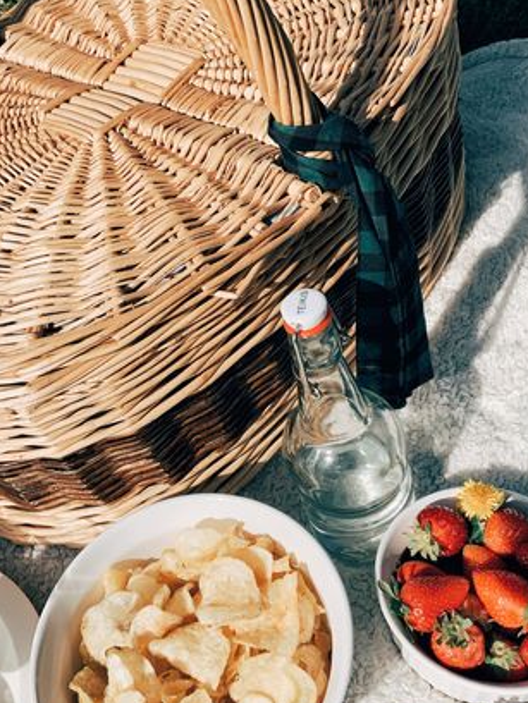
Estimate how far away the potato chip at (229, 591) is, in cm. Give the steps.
Endpoints: (229, 556), (229, 626)
True size ≈ 6.2 cm
Size in pixels = 626 − 556 = 70 px
Focal length ≈ 980 px
Depth = focal length × true size ÷ size in pixels = 980 × 6.2 ÷ 70 = 86.8 cm
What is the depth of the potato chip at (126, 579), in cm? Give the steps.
Endpoints: (103, 582), (149, 582)
True size ≈ 4.3 cm
Size in pixels = 149 − 103 = 46 px
Depth = focal length × true size ÷ size in pixels = 980 × 4.3 ÷ 46 = 91.6 cm
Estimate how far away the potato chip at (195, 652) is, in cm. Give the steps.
Endpoints: (152, 641), (220, 684)
True size ≈ 7.0 cm
Size in pixels = √((220 − 152)² + (684 − 641)²) = 80 px
Depth = focal length × true size ÷ size in pixels = 980 × 7.0 ÷ 80 = 85.8 cm
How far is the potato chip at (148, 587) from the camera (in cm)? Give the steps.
Endpoints: (126, 589), (170, 589)
True size ≈ 4.0 cm
Size in pixels = 170 − 126 = 44 px
Depth = focal length × true size ÷ size in pixels = 980 × 4.0 ÷ 44 = 89.1 cm
